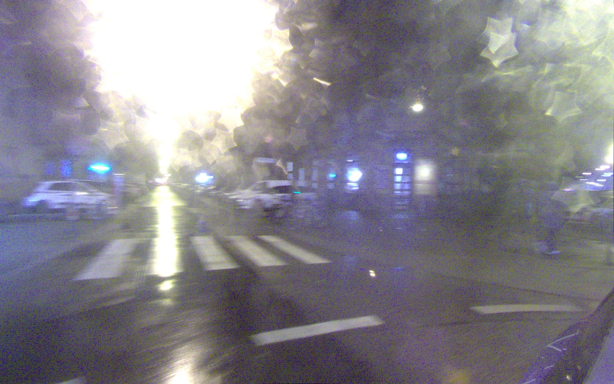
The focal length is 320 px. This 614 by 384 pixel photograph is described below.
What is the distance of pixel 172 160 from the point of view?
236 feet

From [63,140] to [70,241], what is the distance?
27583 mm

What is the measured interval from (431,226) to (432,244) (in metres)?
3.97

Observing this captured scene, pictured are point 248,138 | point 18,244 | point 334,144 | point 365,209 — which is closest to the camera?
point 18,244

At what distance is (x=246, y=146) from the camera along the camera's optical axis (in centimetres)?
4768

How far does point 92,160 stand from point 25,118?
68.6 ft

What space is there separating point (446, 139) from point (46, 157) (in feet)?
98.0

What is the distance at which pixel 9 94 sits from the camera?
19501 millimetres

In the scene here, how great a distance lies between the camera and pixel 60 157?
28921 millimetres

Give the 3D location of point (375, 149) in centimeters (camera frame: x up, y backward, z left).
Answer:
(224, -1905, -438)

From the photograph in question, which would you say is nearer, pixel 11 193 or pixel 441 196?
pixel 441 196

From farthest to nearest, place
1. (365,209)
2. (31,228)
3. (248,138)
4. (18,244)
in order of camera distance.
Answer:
(248,138) > (365,209) > (31,228) > (18,244)

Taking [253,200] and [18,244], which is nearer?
[18,244]

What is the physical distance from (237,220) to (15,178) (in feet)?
53.5

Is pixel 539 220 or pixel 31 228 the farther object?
pixel 31 228

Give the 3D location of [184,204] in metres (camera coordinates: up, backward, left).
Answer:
(-1.18, -24.27, 9.03)

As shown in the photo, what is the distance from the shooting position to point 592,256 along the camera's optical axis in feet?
24.1

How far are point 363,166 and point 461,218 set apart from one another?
6675 millimetres

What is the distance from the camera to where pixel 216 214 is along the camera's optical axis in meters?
16.6

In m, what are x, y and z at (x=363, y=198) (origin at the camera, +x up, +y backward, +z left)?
(-0.60, -19.74, -3.74)

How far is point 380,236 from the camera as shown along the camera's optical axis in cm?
985

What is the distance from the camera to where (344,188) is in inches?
873

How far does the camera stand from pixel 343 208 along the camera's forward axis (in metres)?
20.2
